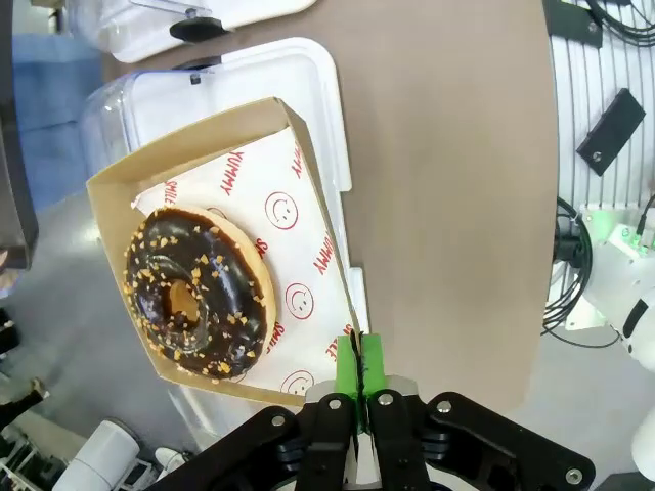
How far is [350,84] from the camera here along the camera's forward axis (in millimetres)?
389

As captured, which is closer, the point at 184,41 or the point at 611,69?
the point at 184,41

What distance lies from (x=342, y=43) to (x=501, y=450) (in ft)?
1.342

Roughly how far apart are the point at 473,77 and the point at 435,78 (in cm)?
4.3

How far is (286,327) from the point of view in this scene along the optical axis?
6.74 inches

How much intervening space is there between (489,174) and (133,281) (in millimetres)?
383

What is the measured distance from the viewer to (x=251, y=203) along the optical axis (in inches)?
6.24

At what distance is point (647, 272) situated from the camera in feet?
1.336

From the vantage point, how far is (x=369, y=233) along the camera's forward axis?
0.457m

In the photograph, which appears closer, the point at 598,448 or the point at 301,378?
the point at 301,378

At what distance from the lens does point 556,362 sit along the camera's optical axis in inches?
53.60

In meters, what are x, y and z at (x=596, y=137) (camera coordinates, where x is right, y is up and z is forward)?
(0.422, 0.178, 0.456)

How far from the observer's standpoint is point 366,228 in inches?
17.89

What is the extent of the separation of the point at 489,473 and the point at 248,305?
0.110 meters

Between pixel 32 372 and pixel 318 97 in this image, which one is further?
pixel 32 372

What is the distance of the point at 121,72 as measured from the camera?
42.3 cm

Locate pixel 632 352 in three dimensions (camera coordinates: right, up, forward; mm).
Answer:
(433, -143, 383)
